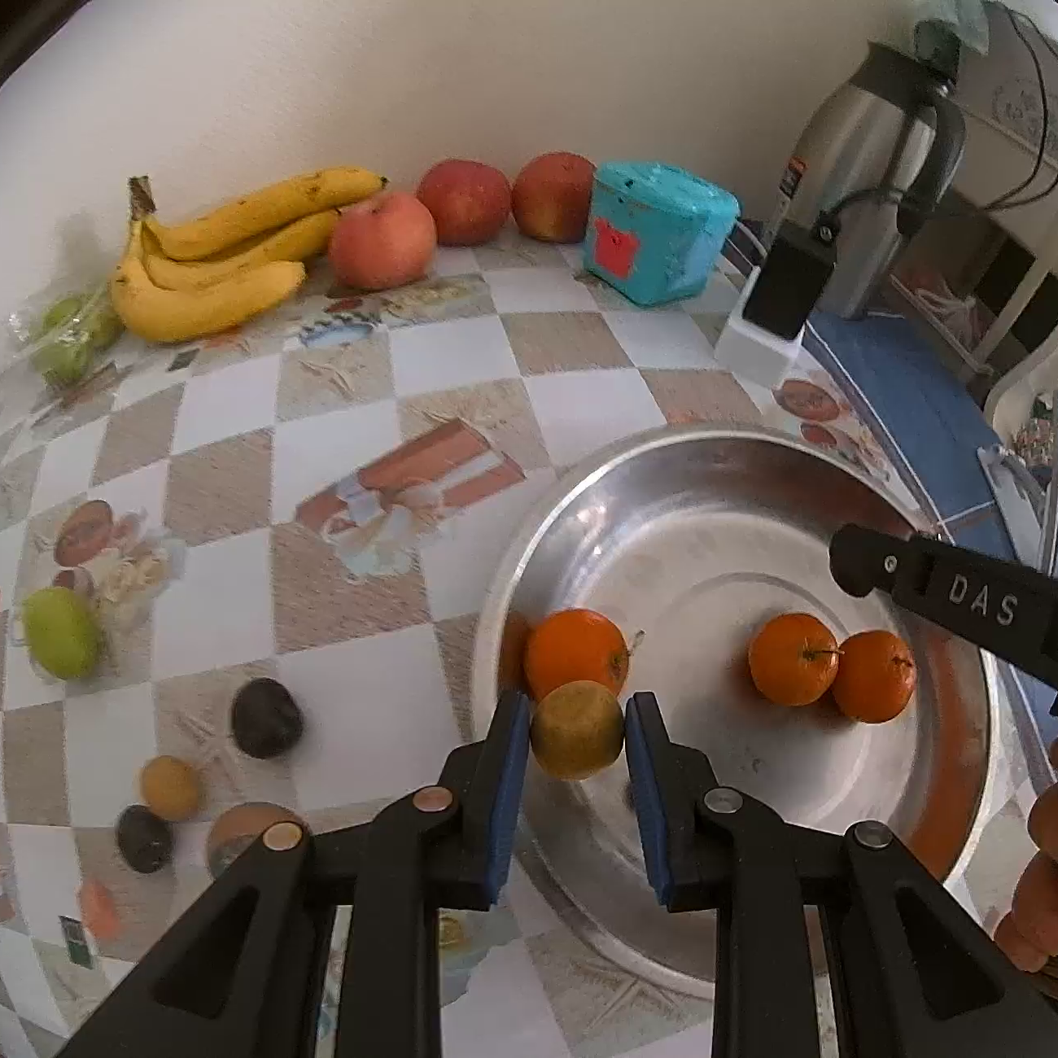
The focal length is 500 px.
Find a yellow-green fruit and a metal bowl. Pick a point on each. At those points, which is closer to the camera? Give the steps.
Yellow-green fruit: at (579, 732), depth ≈ 11.6 cm
Metal bowl: at (724, 456), depth ≈ 21.3 cm
Depths: 11.6 < 21.3
Closer to the camera: yellow-green fruit
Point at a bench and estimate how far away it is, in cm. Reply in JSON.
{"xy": [439, 341], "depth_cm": 25.5}
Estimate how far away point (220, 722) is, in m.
0.155
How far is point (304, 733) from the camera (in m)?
0.160
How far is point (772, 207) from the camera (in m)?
0.416
